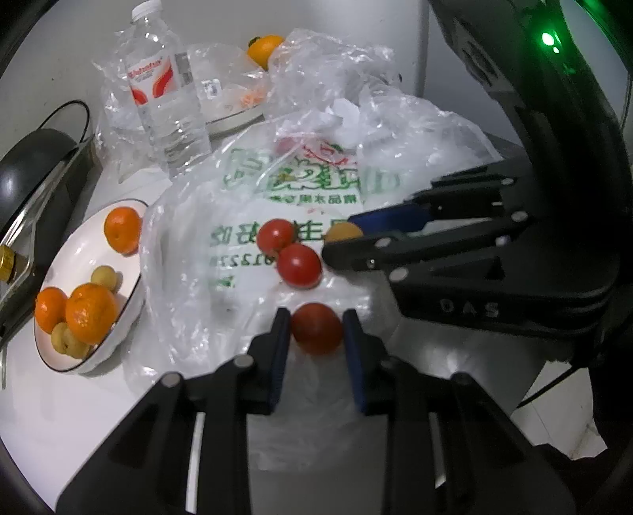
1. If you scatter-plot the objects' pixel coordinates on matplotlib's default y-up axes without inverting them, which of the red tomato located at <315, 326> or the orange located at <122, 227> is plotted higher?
the red tomato
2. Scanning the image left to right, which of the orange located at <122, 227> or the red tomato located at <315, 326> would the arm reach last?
the red tomato
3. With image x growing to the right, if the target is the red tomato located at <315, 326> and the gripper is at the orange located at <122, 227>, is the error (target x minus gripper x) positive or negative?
positive
